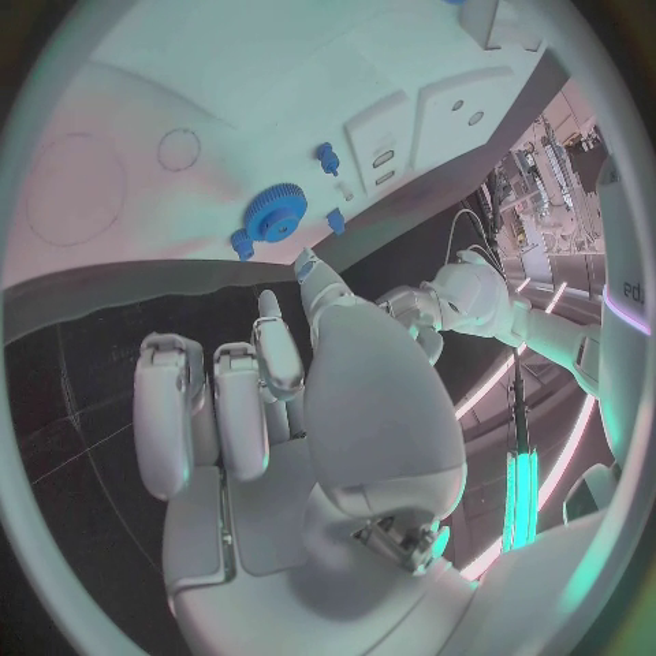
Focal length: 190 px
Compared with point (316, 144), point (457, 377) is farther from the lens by 0.979 m.
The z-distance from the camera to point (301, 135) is 0.099 m.
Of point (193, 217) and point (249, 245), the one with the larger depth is point (249, 245).
